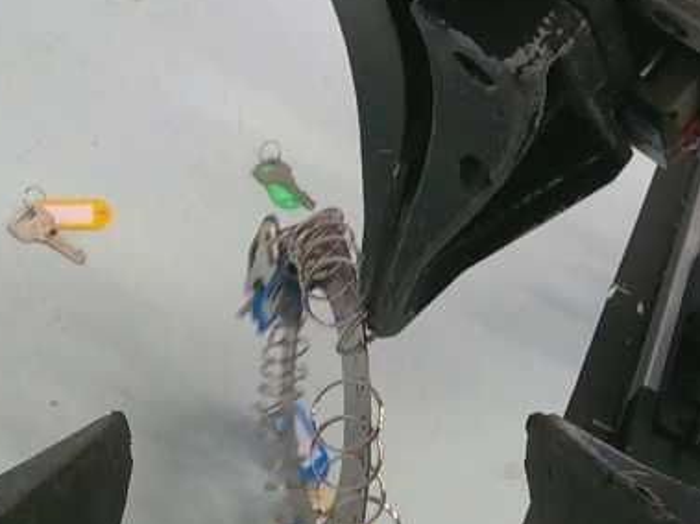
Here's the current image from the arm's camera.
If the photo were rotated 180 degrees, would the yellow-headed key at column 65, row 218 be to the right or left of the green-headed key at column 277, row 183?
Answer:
Right
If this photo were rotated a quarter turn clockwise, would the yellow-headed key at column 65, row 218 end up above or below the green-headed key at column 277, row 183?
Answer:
Above
